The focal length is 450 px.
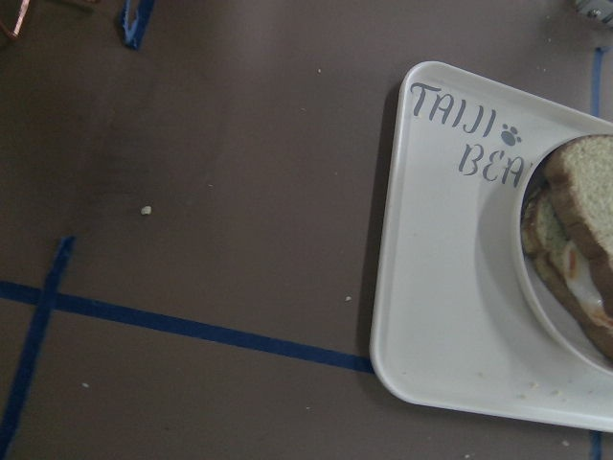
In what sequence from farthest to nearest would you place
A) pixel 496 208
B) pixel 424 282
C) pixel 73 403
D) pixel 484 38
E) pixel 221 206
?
pixel 484 38 > pixel 496 208 > pixel 424 282 > pixel 221 206 > pixel 73 403

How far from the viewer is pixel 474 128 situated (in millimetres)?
370

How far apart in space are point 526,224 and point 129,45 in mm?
320

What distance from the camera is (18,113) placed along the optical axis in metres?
0.280

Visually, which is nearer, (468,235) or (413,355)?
(413,355)

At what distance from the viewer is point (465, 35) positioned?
1.274ft

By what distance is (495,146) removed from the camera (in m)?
0.372

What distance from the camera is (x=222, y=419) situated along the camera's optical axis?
275 millimetres

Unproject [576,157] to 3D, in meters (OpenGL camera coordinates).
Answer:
(0.205, 0.057, -0.339)

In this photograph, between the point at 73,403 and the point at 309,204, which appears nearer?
the point at 73,403

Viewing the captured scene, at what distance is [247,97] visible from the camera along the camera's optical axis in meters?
0.323

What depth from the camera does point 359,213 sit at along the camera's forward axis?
1.074ft

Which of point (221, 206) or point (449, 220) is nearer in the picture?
point (221, 206)

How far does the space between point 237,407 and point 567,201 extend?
27.7 centimetres

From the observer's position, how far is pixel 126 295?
275 millimetres

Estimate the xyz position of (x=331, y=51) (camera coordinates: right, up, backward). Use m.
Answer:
(0.020, 0.142, -0.349)

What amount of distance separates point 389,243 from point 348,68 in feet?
0.466

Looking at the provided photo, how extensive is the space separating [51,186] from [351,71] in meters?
0.230

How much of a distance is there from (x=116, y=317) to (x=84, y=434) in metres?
0.067

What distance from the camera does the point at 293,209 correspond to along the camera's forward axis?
315 millimetres

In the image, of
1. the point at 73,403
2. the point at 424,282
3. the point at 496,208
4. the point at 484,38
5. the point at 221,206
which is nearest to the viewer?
the point at 73,403

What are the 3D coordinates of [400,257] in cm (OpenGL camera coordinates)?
(6.9, -1.8, -32.8)

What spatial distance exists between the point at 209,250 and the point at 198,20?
17.0 cm
